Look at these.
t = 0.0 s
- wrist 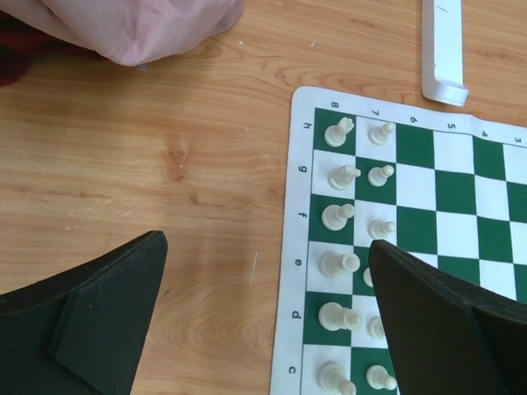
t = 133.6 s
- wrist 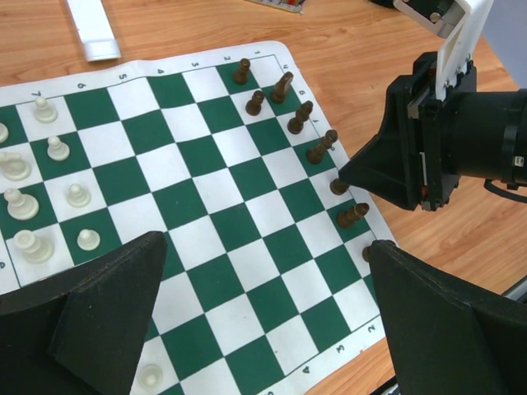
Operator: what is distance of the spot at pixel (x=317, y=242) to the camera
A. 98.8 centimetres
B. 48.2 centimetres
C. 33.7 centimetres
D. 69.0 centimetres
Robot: C
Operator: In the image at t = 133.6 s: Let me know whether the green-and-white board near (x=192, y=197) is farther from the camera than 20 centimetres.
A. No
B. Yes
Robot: B
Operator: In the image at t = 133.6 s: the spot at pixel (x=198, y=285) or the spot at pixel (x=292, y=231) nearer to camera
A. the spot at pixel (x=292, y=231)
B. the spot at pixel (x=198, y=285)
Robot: B
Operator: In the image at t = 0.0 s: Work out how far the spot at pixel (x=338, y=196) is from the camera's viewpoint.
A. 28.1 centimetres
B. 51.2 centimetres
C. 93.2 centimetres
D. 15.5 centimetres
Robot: A
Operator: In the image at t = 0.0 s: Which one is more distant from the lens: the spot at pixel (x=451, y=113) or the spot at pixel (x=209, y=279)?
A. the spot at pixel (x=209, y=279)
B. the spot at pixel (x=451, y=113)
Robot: B
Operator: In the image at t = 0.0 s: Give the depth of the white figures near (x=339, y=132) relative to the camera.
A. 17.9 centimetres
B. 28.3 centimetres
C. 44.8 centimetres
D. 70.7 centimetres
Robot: B
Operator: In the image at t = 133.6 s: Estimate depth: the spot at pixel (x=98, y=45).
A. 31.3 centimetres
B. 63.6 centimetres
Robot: A
